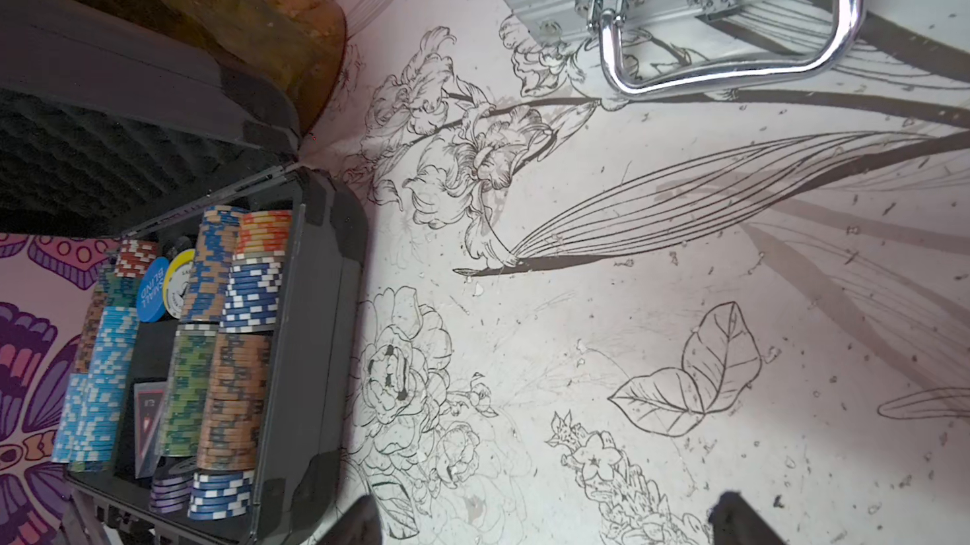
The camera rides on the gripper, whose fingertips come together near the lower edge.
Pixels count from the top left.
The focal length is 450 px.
Operator: What is the forward (approach-axis) distance from the jaw tips to the large black case seen at (91, 128) in millimeters?
Robot: 202
Operator: Sideways move to line up with the large black case seen at (91, 128), please. (in millimeters)
Robot: 268 left
